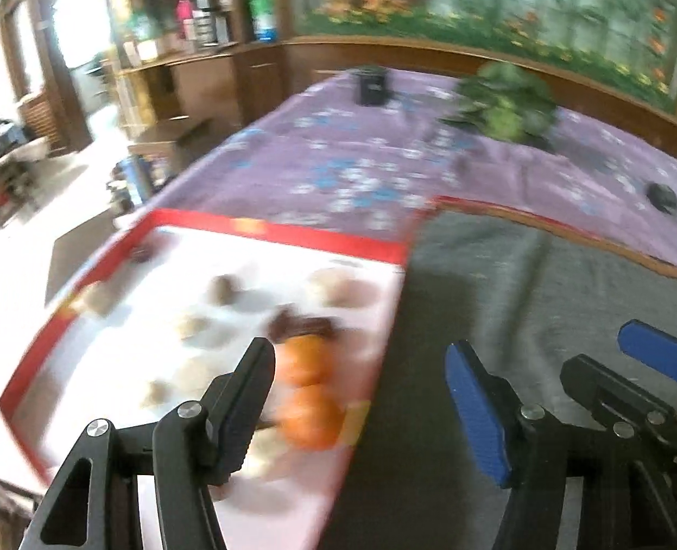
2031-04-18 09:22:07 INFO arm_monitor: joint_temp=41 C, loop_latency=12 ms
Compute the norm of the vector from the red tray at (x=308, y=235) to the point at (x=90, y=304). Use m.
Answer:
Measured point to point, the red tray at (x=308, y=235) and the point at (x=90, y=304) are 0.195 metres apart.
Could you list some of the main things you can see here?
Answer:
Gripper fingers, red-edged white board, orange round objects, purple cloth, green leaves
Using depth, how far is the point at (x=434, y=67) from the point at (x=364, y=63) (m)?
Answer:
Going straight from the point at (x=434, y=67) to the point at (x=364, y=63) covers 0.285 metres.
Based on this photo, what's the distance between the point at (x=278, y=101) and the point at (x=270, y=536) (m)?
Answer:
Straight-line distance, the point at (x=278, y=101) to the point at (x=270, y=536): 1.597 metres.
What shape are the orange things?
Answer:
Round
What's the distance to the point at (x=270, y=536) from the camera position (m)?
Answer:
In camera coordinates, the point at (x=270, y=536) has a depth of 0.130 metres.
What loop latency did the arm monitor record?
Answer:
The arm monitor recorded a loop latency of 12 ms.
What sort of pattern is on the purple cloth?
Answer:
White and blue flower-like splotches
